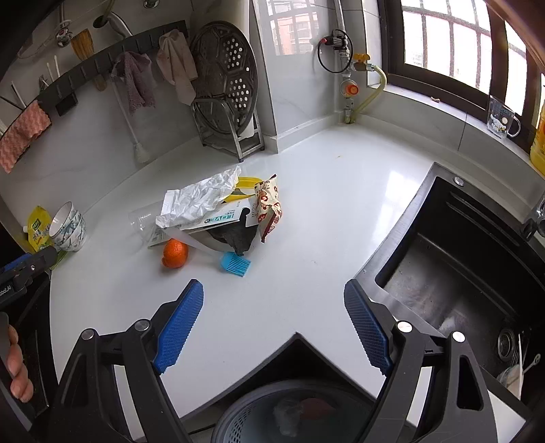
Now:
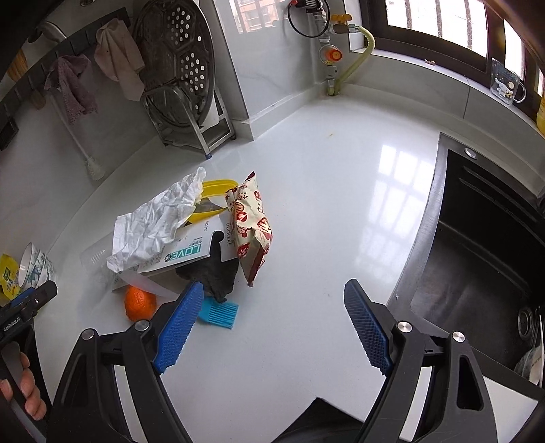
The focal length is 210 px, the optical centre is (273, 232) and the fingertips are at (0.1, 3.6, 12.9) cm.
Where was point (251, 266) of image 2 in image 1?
[266, 227]
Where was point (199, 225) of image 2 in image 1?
[233, 203]
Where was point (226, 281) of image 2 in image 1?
[245, 243]
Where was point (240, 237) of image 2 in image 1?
[262, 209]
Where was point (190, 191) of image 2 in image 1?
[231, 179]
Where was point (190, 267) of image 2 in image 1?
[223, 229]
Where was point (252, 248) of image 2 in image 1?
[269, 214]
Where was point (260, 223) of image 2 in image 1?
[275, 205]
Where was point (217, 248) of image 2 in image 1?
[243, 218]
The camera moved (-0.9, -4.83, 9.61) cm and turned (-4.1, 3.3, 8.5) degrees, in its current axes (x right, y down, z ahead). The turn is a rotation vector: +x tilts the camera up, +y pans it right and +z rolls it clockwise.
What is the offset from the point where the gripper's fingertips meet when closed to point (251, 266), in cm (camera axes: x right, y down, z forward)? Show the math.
In image 1: (266, 227)
Lens distortion: small
With the camera's turn undone = (266, 227) rotated by (4.1, -3.3, -8.5) degrees = (252, 214)
Shift in y = 214 - 266 = -52 px
Pixels from centre = 214 - 232 = -18 px
Depth = (focal length · move down - pixels from centre · move ahead) / shift = (210 · (-4.83) - (-18) · 9.61) / (-52) = (-1014.3 - (-172.98)) / (-52) = -841.32 / (-52) = 16.2 cm
Right of the camera = (x - centre x) · depth / focal length = (251 - 273) · 16.2 / 210 = -1.7 cm
Down from the camera = (y - centre y) · depth / focal length = (266 - 232) · 16.2 / 210 = 2.6 cm
From the fingertips = (right, down, depth) - fingertips = (-1.7, 2.6, 16.2) - (0.1, 3.6, 12.9) = (-1.8, -1.0, 3.3) cm
Would the fingertips close on that exact spot? no
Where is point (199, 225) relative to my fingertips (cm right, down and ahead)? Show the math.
In image 1: (233, 203)
Lens distortion: small
With the camera's turn undone = (233, 203) rotated by (4.1, -3.3, -8.5) degrees = (215, 194)
Shift in y = 194 - 225 = -31 px
Pixels from centre = 194 - 232 = -38 px
Depth = (focal length · move down - pixels from centre · move ahead) / shift = (210 · (-4.83) - (-38) · 9.61) / (-31) = (-1014.3 - (-365.18)) / (-31) = -649.12 / (-31) = 20.9 cm
Right of the camera ≈ -7.7 cm
Down from the camera ≈ -0.7 cm
From the fingertips = (right, down, depth) - fingertips = (-7.7, -0.7, 20.9) - (0.1, 3.6, 12.9) = (-7.8, -4.3, 8.0) cm
Would the fingertips close on that exact spot? no
